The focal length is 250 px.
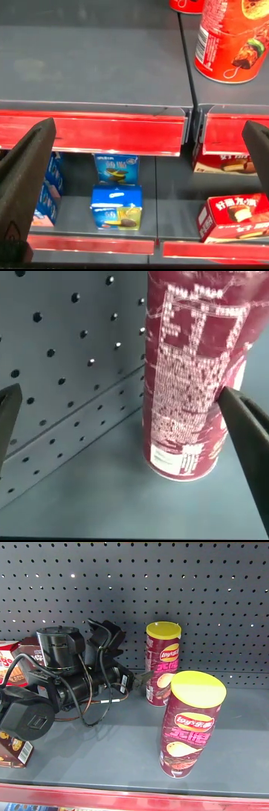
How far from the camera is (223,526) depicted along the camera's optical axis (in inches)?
7.73

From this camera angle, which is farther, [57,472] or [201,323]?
[57,472]

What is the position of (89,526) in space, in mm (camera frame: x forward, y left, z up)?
(191, 35, -95)

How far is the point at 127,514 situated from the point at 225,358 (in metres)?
0.142

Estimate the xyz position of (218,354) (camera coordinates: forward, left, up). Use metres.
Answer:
(0.117, -0.036, 0.022)

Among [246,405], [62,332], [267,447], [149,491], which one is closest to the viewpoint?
[267,447]

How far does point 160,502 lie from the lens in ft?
0.674

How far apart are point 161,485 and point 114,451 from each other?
0.051m

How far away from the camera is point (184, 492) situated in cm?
21.2

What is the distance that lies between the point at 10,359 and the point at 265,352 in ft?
0.994

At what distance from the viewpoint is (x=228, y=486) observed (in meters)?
0.218

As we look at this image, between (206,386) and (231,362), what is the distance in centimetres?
1.6

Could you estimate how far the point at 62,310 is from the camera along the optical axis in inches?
5.55

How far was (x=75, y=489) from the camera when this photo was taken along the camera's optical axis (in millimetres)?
209

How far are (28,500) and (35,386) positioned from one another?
0.104m

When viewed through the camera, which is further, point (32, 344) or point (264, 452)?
point (32, 344)

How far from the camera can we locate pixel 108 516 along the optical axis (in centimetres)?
19.6

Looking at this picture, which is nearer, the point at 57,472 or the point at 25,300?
the point at 25,300

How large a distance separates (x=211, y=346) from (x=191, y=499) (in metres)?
0.139

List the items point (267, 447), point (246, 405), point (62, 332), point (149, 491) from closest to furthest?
point (267, 447) → point (246, 405) → point (62, 332) → point (149, 491)

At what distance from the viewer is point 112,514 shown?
0.197 metres

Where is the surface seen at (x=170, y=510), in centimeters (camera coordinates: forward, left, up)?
(20.2, -2.8, -8.3)

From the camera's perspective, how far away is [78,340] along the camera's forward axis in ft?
0.530
